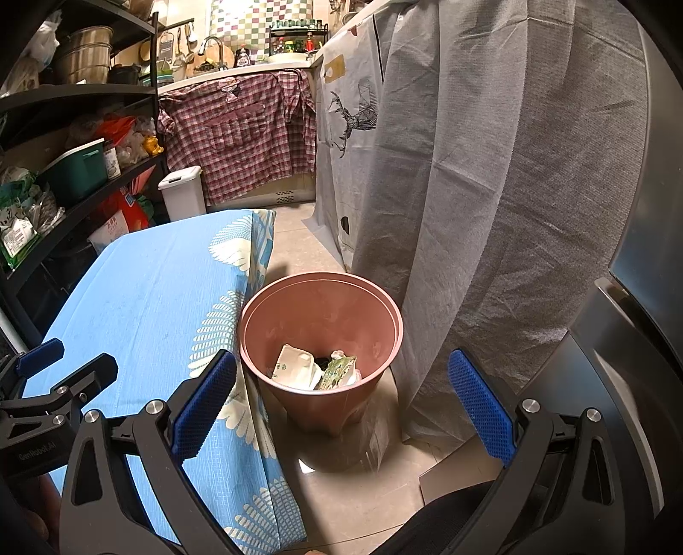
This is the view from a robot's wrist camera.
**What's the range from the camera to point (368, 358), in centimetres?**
Around 49.9cm

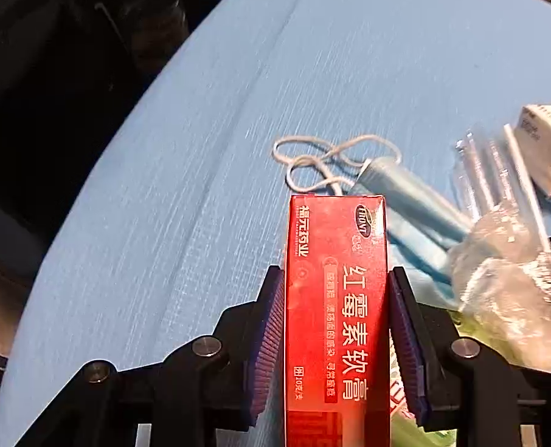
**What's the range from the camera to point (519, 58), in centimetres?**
Around 25.0cm

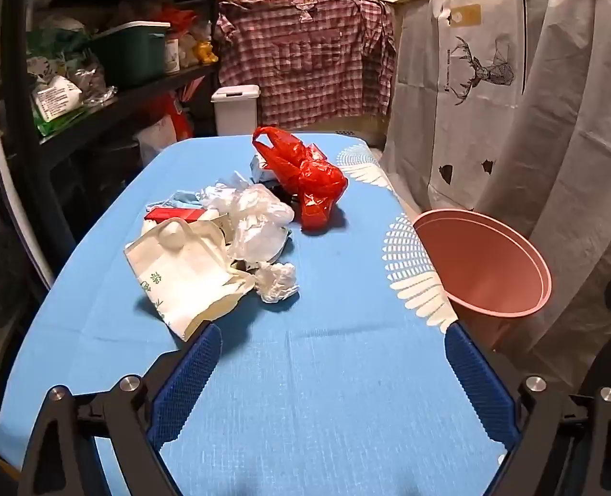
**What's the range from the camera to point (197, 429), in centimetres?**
Around 17.7cm

